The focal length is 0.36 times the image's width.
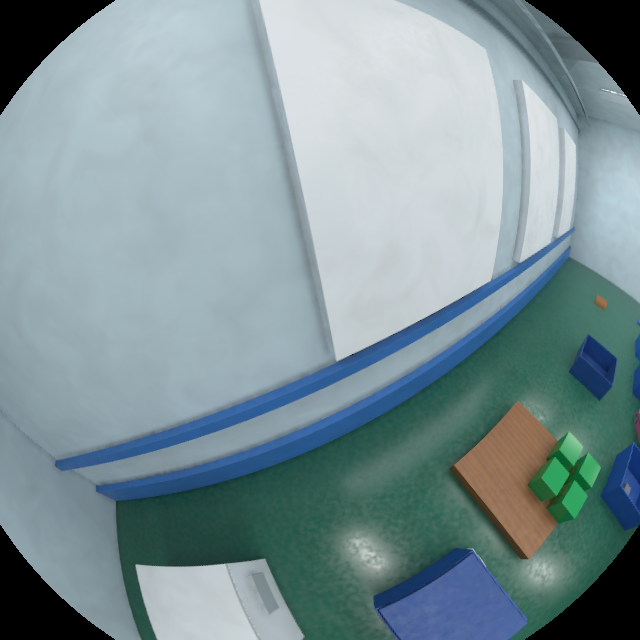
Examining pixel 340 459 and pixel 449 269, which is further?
pixel 340 459

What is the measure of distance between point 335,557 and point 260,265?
1.882 m

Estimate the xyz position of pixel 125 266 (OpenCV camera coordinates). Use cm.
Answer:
(-74.2, -20.4, 63.4)

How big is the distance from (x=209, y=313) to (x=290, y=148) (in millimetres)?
718

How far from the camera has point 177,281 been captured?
2.509 feet

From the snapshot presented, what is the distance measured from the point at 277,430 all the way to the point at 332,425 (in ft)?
1.354

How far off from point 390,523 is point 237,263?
1862 mm

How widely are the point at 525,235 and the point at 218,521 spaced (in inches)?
149.77

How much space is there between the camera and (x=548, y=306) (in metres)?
2.327

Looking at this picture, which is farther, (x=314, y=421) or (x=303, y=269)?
(x=314, y=421)

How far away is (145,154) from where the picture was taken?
47.1cm

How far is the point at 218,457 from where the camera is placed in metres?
1.447

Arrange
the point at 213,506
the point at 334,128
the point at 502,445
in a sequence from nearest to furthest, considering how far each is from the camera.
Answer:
the point at 334,128 < the point at 502,445 < the point at 213,506

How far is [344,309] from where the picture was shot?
1.043 m

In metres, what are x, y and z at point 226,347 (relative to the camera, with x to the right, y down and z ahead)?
(-0.439, 0.129, 1.007)

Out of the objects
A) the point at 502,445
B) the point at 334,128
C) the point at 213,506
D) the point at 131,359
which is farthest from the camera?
the point at 213,506

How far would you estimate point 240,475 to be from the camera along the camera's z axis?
155.1cm

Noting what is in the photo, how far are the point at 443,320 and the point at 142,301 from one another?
179.9 cm

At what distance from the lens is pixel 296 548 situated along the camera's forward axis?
104.1 cm

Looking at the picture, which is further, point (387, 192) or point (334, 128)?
point (387, 192)

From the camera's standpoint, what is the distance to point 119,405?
0.883 m

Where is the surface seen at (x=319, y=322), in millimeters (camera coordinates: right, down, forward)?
(-3, 13, 1154)

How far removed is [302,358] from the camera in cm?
123.6
